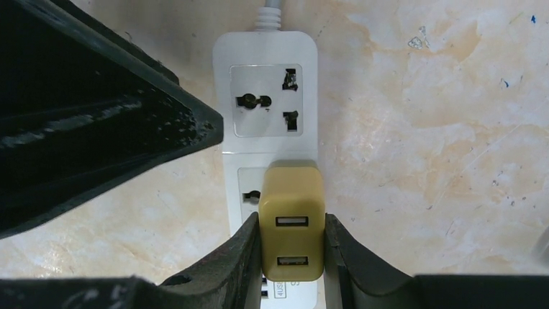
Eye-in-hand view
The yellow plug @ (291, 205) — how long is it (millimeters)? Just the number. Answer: 49
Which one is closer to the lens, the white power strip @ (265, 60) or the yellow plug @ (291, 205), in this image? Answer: yellow plug
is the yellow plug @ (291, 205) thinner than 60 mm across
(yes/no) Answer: Yes
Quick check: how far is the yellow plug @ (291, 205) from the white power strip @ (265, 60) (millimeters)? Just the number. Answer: 70
